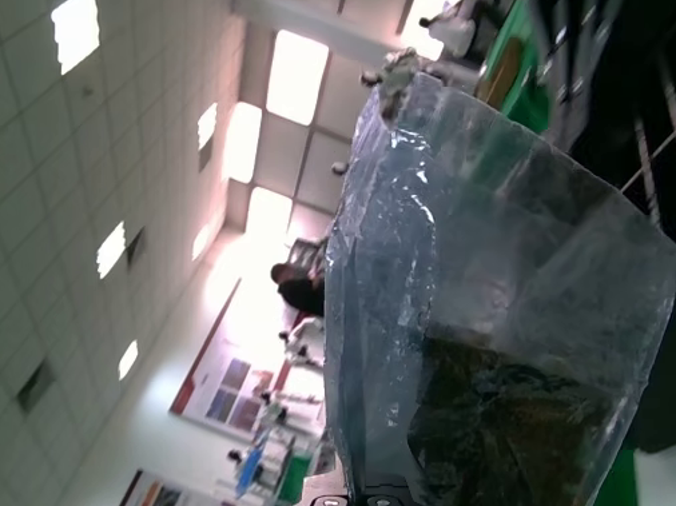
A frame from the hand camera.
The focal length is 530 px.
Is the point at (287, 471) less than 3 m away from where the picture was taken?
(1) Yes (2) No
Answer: 2
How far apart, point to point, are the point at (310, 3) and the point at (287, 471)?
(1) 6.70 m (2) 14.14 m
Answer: 1
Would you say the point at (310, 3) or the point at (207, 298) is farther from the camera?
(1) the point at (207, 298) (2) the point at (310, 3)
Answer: 1
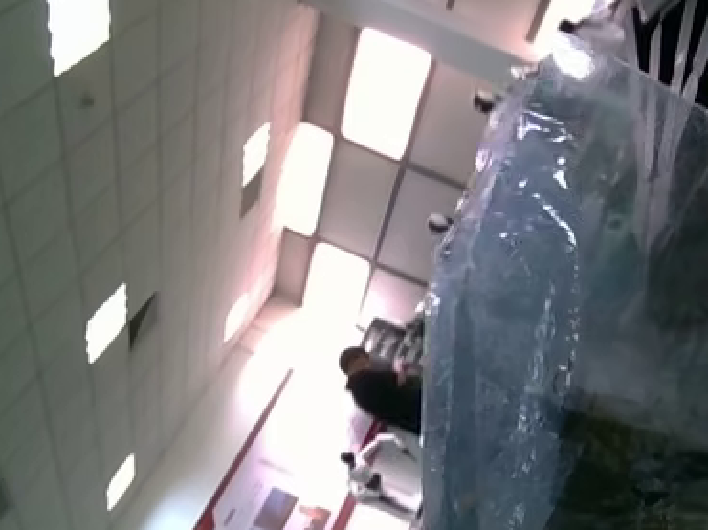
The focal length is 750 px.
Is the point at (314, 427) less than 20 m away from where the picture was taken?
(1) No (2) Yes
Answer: 2
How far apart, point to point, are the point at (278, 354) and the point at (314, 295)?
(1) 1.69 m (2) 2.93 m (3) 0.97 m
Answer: 3
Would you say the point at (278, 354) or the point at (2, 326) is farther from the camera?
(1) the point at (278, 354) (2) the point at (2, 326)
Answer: 1
